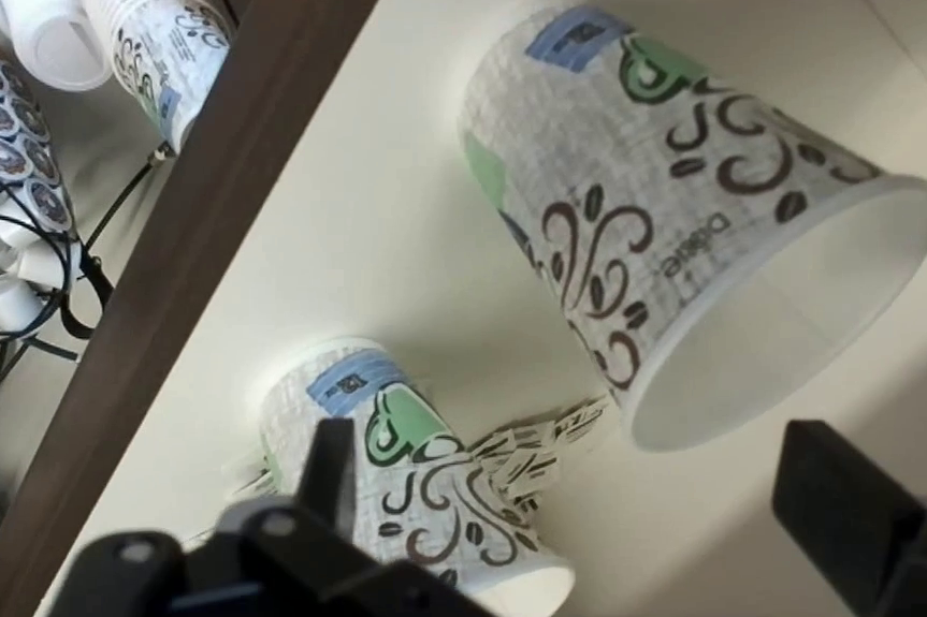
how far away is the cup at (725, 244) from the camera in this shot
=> Approx. 6.3 in.
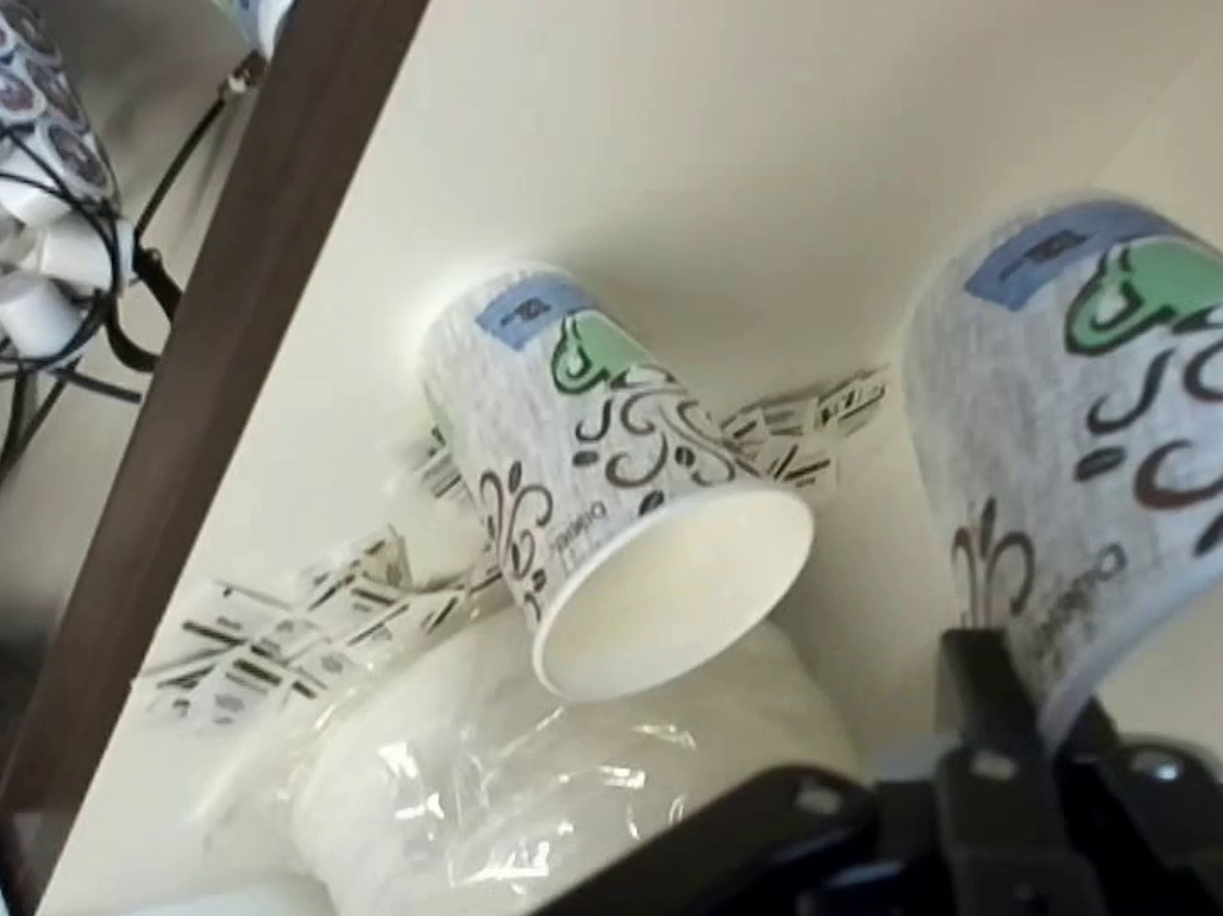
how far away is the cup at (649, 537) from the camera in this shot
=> Approx. 12.2 in.
